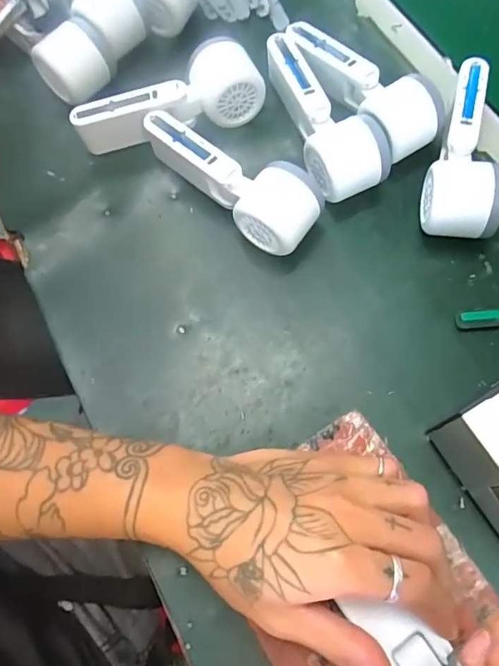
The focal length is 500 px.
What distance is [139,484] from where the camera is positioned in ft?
0.933

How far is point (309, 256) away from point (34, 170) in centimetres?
26.2

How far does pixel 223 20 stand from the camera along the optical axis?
0.514m

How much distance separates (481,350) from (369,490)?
0.176 m

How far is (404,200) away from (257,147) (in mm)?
150

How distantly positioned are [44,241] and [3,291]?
0.168 m

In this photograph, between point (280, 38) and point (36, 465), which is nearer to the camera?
point (36, 465)

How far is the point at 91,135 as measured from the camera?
0.446 m

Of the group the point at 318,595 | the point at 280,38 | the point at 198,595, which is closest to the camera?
the point at 318,595

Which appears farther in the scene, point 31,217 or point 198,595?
point 31,217

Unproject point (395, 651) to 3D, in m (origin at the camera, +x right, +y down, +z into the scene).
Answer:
(0.080, 0.174, 0.273)

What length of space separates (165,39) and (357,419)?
1.457 ft

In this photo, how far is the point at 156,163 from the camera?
0.454 m

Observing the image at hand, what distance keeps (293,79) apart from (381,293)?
20.4cm

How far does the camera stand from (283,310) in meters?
0.408

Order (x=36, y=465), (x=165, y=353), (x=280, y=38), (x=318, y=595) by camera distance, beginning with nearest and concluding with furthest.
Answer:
1. (x=318, y=595)
2. (x=36, y=465)
3. (x=165, y=353)
4. (x=280, y=38)

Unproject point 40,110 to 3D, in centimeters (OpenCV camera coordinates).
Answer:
(-19.7, -21.0, 47.5)

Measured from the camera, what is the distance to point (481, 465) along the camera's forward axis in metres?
0.342

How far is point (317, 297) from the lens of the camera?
41.1 cm

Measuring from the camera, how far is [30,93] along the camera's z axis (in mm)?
481

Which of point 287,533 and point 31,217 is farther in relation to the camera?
point 31,217

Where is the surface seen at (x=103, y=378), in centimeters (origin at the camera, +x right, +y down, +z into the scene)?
(-11.5, 3.6, 40.1)

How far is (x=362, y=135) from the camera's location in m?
0.404
